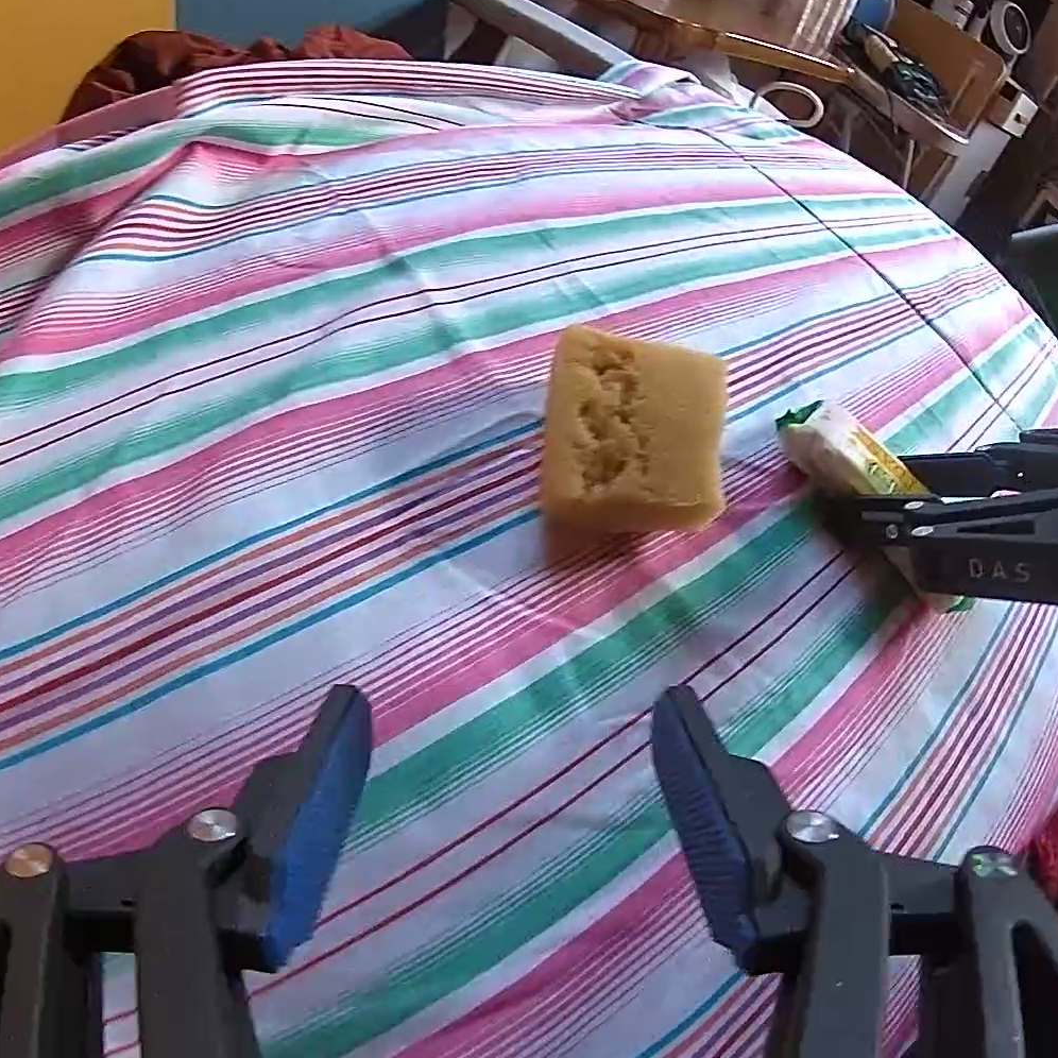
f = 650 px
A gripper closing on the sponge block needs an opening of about 2.1 inches.
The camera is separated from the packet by 8.7 inches.
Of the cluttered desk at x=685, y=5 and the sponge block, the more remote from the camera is the cluttered desk.
